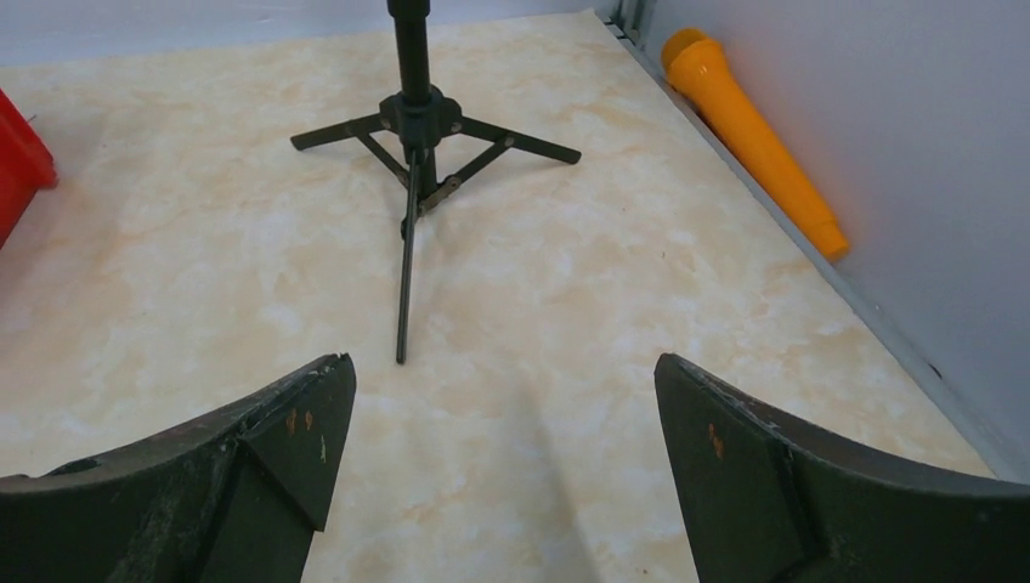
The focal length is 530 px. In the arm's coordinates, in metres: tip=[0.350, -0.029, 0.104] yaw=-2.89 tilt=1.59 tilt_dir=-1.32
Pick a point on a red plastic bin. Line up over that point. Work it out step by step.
Red plastic bin: pixel (27, 160)
Where the gripper would land: (498, 491)
Error right in the picture ≈ -0.270 m
Error up in the picture ≈ 0.167 m
Picture right, in the arm's axes = (cos(yaw), sin(yaw)) = (cos(-2.89), sin(-2.89)) = (-0.969, -0.249)
Picture up, in the arm's axes = (-sin(yaw), cos(yaw)) = (0.249, -0.969)
Move = error right * picture right + error up * picture up = -0.270 * (-0.969, -0.249) + 0.167 * (0.249, -0.969) = (0.303, -0.095) m
New position = tip + move = (0.350, -0.029) + (0.303, -0.095) = (0.653, -0.124) m
Length of the move = sqrt(0.303^2 + (-0.095)^2) = 0.318 m
Lined up to begin with (within 0.02 m)? 0.318 >= 0.02, so no
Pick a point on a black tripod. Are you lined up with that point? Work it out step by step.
Black tripod: pixel (419, 114)
Where the gripper would land: (498, 491)
Error right in the picture ≈ -0.043 m
Error up in the picture ≈ 0.155 m
Picture right, in the arm's axes = (cos(yaw), sin(yaw)) = (cos(-2.89), sin(-2.89)) = (-0.969, -0.249)
Picture up, in the arm's axes = (-sin(yaw), cos(yaw)) = (0.249, -0.969)
Move = error right * picture right + error up * picture up = -0.043 * (-0.969, -0.249) + 0.155 * (0.249, -0.969) = (0.080, -0.139) m
New position = tip + move = (0.350, -0.029) + (0.080, -0.139) = (0.430, -0.168) m
Length of the move = sqrt(0.080^2 + (-0.139)^2) = 0.160 m
Lined up (within 0.02 m)? 0.160 >= 0.02, so no
